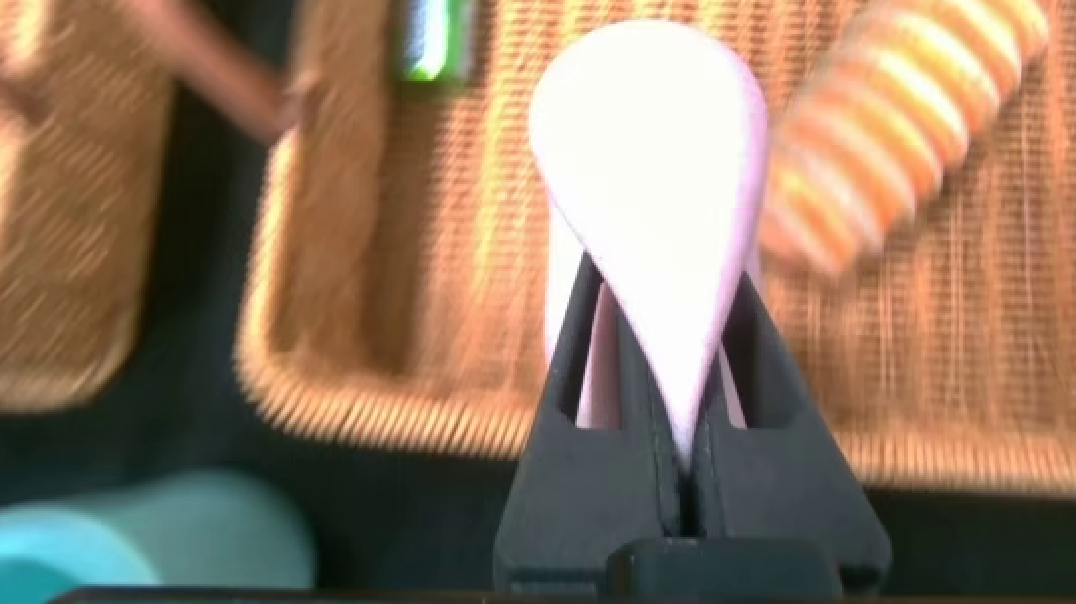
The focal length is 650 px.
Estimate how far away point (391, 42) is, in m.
0.25
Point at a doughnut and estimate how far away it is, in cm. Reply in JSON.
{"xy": [648, 169], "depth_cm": 9.6}
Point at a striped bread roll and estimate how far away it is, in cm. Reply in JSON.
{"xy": [906, 109], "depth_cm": 22.6}
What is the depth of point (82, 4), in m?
0.23
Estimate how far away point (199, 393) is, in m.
0.26
